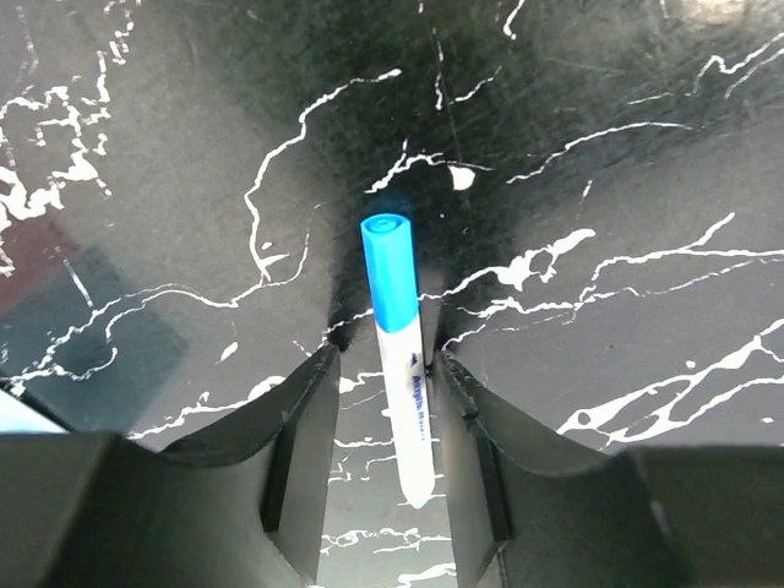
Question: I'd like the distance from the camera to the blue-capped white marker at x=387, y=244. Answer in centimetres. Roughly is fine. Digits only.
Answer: 12

